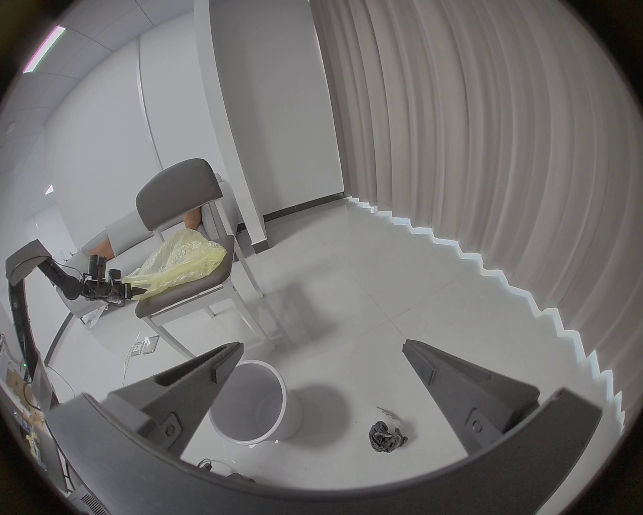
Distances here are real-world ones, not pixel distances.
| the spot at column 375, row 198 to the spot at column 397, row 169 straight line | 1.5 feet |
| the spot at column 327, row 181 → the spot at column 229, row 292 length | 6.4 feet |
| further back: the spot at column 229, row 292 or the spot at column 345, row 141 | the spot at column 345, row 141 |
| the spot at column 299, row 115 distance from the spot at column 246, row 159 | 2.6 feet |
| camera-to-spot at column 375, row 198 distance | 5.4 feet |
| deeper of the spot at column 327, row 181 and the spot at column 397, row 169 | the spot at column 327, row 181 |
